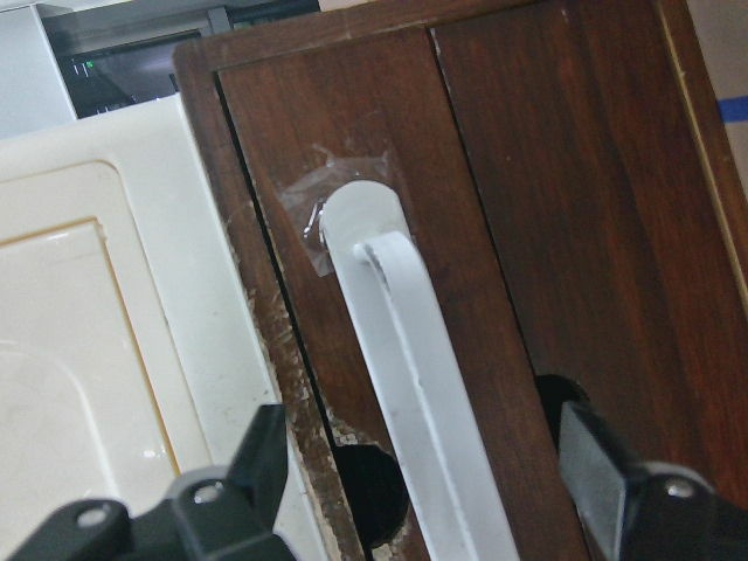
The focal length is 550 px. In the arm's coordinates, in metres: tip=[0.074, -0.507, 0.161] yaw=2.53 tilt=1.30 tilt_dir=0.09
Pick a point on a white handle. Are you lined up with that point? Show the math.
White handle: pixel (382, 275)
Spot straight below the gripper: (439, 405)
Gap right in the picture: about -0.037 m
Gap up in the picture: about 0.021 m
Picture right, in the arm's axes = (cos(yaw), sin(yaw)) = (cos(2.53), sin(2.53)) = (-0.819, 0.574)
Picture up, in the arm's axes = (-sin(yaw), cos(yaw)) = (-0.574, -0.819)
Move = gap right * picture right + gap up * picture up = -0.037 * (-0.819, 0.574) + 0.021 * (-0.574, -0.819) = (0.018, -0.038) m
Goal = tip + move = (0.074, -0.507) + (0.018, -0.038) = (0.092, -0.545) m
Distance to move = sqrt(0.018^2 + (-0.038)^2) = 0.042 m
Lined up (within 0.02 m)? 0.042 >= 0.02, so no
